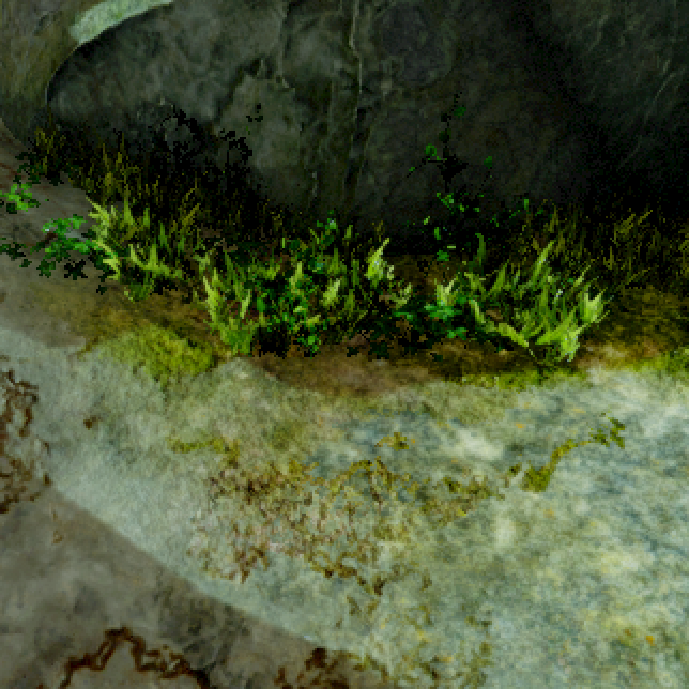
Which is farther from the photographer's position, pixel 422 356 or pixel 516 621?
pixel 422 356

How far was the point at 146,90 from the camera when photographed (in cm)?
686

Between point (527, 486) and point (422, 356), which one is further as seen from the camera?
point (422, 356)

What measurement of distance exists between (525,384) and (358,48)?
3186mm

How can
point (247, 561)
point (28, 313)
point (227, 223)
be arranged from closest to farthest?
point (247, 561)
point (28, 313)
point (227, 223)

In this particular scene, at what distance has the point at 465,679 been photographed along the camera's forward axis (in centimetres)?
319

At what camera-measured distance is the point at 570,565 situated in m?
3.65

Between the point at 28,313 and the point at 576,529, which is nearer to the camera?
the point at 576,529

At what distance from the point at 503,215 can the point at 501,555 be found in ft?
9.17

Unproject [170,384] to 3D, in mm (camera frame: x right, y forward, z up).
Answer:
(-1236, 4711, -292)

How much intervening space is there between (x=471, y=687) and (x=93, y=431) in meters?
2.76

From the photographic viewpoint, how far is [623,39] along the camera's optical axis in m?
6.40

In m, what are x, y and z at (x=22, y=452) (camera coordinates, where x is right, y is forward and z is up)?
(-2.08, 4.14, -0.70)

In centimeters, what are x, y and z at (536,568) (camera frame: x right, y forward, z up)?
(101, 365, -121)

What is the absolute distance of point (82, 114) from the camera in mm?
6976

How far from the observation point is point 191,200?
6198 millimetres

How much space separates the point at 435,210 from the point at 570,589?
3.67 meters

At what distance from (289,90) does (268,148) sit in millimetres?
505

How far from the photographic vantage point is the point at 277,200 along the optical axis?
6.59 metres

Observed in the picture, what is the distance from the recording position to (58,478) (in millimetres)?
4033

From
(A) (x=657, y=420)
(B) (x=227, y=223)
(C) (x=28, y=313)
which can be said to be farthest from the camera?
(B) (x=227, y=223)

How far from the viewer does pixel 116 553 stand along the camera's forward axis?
12.1ft

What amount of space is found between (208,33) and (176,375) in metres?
3.40
